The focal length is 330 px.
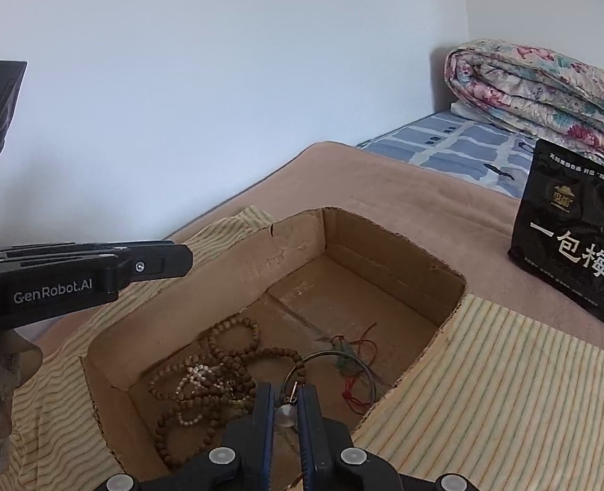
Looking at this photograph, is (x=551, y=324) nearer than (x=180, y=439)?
No

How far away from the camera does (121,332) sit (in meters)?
0.222

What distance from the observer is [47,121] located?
0.270 metres

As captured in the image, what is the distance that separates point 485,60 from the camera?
0.791 m

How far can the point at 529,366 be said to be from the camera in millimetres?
221

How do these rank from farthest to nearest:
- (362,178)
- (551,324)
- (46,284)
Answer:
(362,178) → (551,324) → (46,284)

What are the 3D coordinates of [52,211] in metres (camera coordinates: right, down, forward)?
(-0.291, -0.056, 0.307)

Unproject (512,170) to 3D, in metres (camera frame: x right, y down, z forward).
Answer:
(0.434, -0.176, 0.572)

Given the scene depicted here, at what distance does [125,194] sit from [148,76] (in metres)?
0.159

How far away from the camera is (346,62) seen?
0.619 metres

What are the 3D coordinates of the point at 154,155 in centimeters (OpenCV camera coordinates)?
(-19.1, -12.7, 39.6)

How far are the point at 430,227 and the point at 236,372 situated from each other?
0.298m

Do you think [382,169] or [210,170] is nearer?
[210,170]

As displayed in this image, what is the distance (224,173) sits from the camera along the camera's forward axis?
49.6 cm

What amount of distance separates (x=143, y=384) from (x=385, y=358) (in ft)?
0.663

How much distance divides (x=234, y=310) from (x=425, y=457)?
0.674 feet

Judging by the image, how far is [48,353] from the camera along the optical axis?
279mm

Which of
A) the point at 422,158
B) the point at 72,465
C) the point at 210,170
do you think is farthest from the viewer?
the point at 422,158

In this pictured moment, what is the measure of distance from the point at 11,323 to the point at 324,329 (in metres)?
0.234

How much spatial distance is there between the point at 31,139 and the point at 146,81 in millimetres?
157

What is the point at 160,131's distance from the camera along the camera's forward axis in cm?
39.0

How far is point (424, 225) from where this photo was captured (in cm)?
40.4

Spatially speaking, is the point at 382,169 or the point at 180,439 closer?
the point at 180,439
